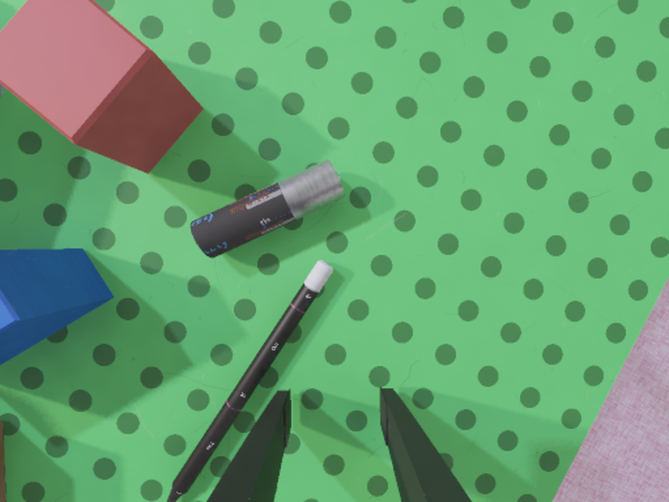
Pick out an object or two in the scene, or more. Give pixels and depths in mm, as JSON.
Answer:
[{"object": "pen", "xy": [250, 381], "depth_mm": 124}, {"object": "battery", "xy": [267, 209], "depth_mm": 113}, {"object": "cube", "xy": [94, 81], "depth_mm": 89}]

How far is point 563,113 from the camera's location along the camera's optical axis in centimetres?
13.6

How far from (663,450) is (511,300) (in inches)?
52.34

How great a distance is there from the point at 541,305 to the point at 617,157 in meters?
0.083

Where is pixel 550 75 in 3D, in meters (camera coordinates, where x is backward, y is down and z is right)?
(-0.135, -0.086, 0.106)

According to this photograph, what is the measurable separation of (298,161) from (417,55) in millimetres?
77

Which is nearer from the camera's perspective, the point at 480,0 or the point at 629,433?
the point at 480,0

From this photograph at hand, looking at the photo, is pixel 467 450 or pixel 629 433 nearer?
pixel 467 450

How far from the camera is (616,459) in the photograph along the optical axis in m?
0.855

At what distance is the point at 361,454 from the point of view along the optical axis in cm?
13.6

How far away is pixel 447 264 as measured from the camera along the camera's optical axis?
0.135 m

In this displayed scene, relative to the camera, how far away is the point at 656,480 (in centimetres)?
86.1

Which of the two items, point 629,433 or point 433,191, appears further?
point 629,433

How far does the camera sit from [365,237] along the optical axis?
133 mm

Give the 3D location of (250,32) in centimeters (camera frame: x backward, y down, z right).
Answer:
(-12.9, -10.3, -4.0)

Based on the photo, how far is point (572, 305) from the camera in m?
0.138

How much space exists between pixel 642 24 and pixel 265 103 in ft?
0.624

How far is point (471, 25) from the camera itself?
0.133 m
